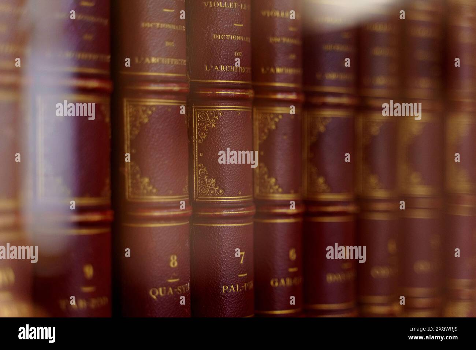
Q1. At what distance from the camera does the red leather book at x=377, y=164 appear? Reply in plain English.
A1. It's about 35.7 centimetres away.

